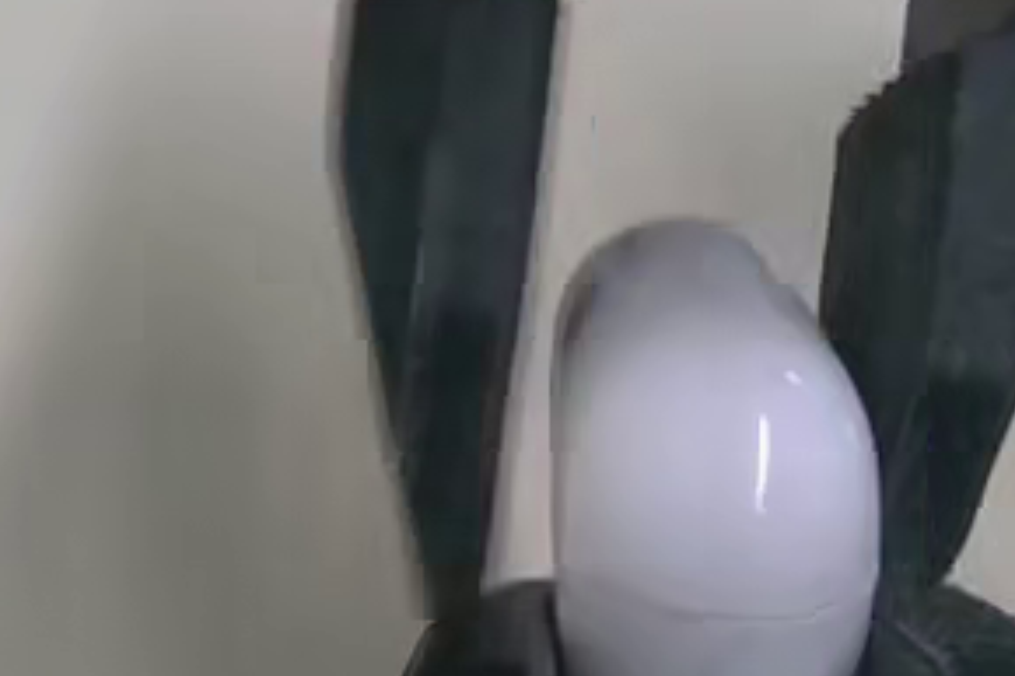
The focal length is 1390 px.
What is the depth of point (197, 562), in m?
0.186
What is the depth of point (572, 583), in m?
0.081
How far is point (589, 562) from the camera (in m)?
0.079
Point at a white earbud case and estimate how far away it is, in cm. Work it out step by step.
Position in the image: (698, 579)
Edges: (554, 574), (876, 574)
Size in pixels = 876 − 554 = 322 px
Actual size ≈ 1.9 cm
Distance = focal length × actual size ÷ size in pixels = 1390 × 1.9 ÷ 322 = 8.2 cm
